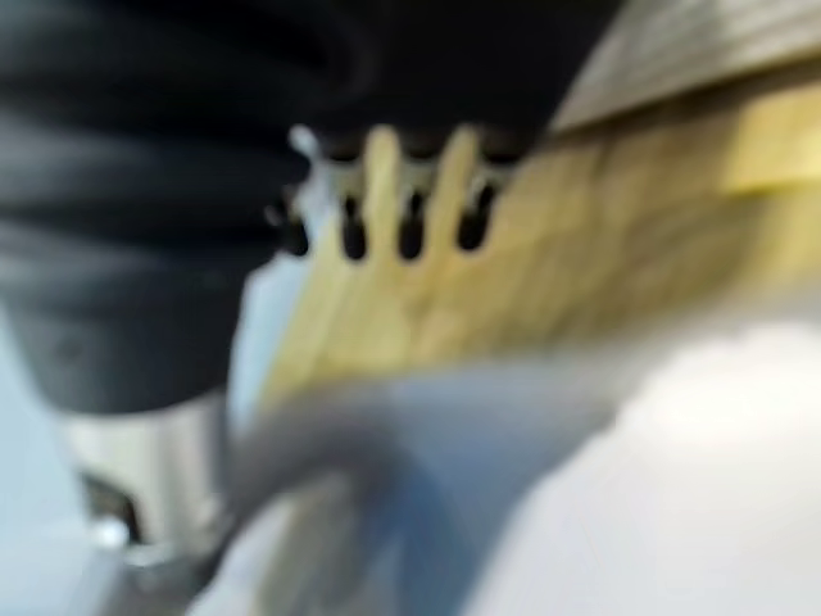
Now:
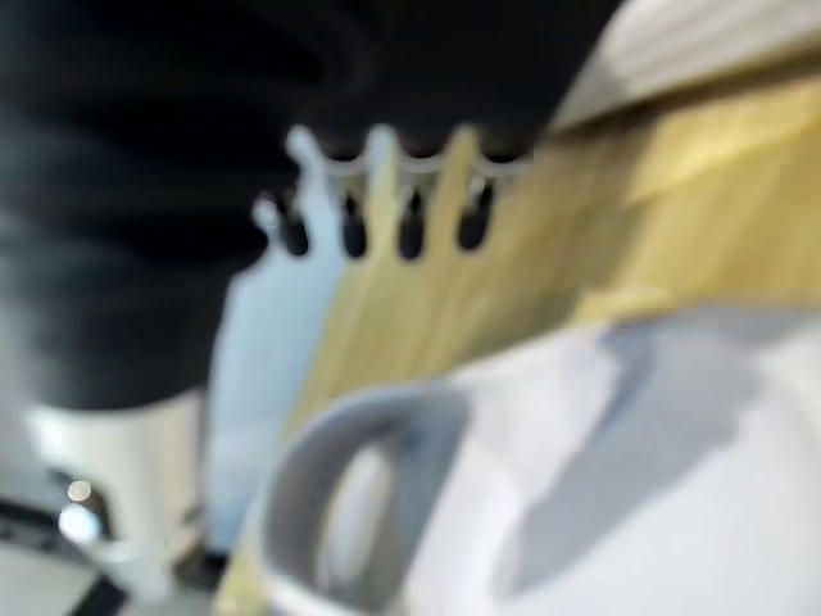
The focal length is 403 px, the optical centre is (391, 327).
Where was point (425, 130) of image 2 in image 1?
on the gripper
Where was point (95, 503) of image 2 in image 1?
on the gripper
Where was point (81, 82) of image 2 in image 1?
on the gripper
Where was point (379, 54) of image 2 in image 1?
on the gripper
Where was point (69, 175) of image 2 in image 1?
on the gripper
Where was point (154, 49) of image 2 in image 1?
on the gripper
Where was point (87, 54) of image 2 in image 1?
on the gripper
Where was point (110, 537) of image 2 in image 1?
on the gripper
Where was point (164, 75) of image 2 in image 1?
on the gripper
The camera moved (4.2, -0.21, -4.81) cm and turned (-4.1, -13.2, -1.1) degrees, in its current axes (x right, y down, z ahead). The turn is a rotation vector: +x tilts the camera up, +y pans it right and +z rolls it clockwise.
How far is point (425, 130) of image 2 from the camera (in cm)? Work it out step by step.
Match in image 1: it moves with the camera, so can't triangulate
Estimated depth ≈ 7.6 cm
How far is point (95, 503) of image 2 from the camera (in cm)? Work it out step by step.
Match in image 1: it moves with the camera, so can't triangulate
Estimated depth ≈ 8.7 cm
